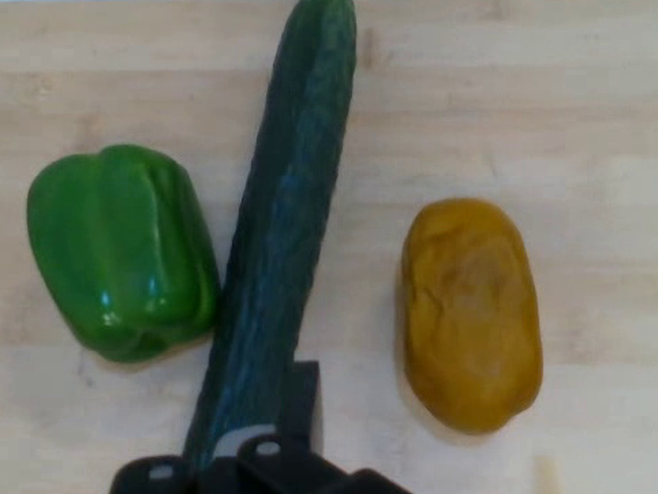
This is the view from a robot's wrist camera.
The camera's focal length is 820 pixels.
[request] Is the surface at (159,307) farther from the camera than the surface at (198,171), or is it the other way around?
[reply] the surface at (198,171)
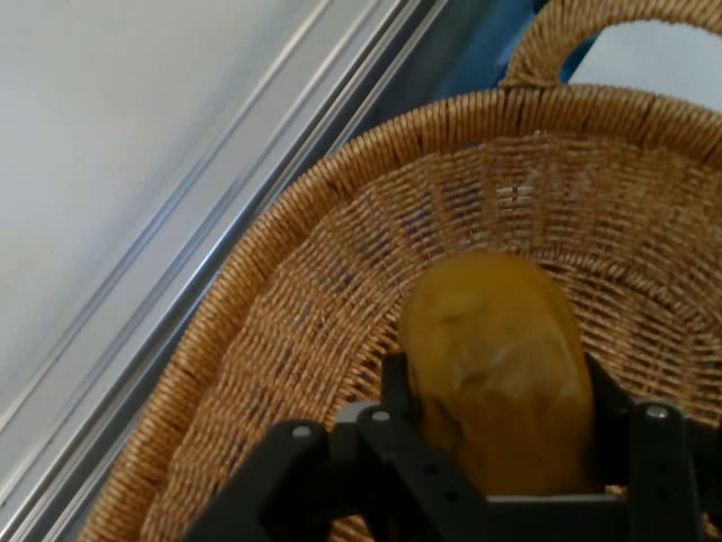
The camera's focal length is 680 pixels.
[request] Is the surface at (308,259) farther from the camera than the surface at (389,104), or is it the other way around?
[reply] the surface at (389,104)
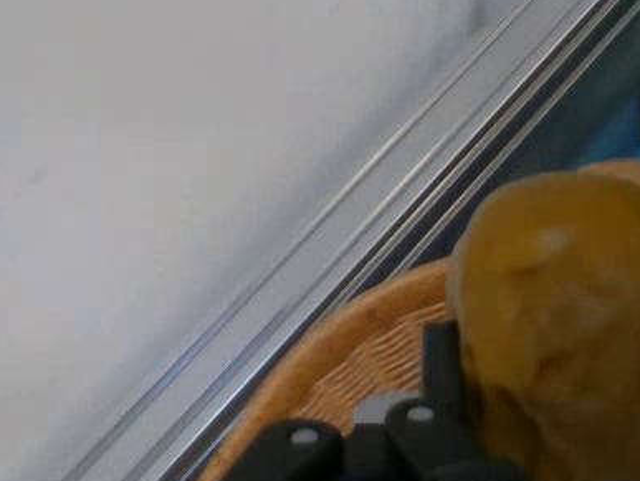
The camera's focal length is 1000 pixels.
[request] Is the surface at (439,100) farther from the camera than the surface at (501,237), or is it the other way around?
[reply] the surface at (439,100)
